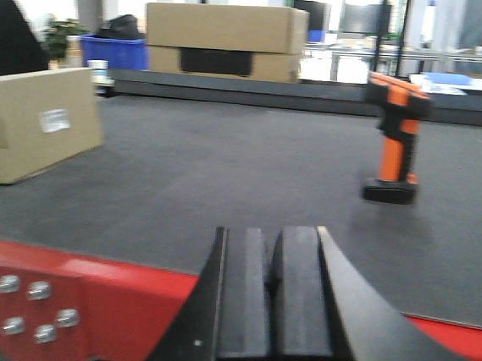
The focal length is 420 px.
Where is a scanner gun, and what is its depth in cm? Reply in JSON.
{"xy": [396, 142], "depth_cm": 56.9}
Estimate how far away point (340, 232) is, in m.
0.52
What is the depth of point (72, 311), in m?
0.41
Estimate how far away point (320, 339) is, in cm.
8.1
